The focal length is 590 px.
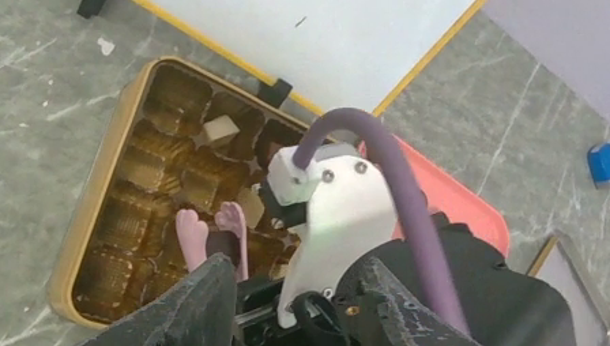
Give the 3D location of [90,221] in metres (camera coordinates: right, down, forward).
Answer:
(-0.129, 0.029, 0.357)

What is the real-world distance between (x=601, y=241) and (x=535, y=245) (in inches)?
5.54

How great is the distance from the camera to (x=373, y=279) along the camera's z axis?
12.2 cm

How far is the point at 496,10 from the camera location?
0.680 metres

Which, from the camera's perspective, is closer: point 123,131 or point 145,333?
point 145,333

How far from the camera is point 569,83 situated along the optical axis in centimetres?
75.6

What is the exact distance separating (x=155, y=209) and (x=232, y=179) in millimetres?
59

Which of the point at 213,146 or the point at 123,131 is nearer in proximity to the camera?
the point at 123,131

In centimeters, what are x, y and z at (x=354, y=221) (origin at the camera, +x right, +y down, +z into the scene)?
(2.1, 2.1, 24.9)

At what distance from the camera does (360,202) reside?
0.251 meters

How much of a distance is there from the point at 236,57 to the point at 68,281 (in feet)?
0.693

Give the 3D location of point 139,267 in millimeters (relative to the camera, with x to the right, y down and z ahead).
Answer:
(-114, 66, 406)

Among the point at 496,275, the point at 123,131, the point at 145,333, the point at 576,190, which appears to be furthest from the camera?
the point at 576,190

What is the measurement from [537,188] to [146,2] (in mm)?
489

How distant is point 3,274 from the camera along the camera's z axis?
1.227ft

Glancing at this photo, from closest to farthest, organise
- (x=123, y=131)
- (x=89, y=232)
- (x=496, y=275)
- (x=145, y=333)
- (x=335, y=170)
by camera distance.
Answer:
(x=145, y=333) < (x=496, y=275) < (x=335, y=170) < (x=89, y=232) < (x=123, y=131)

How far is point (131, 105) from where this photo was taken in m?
0.387

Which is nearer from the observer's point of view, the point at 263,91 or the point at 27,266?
the point at 27,266

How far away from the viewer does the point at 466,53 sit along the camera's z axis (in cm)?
65.3

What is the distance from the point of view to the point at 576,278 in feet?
2.324

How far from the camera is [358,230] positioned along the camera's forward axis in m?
0.250

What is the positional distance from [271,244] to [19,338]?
7.03 inches

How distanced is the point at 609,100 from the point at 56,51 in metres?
0.672
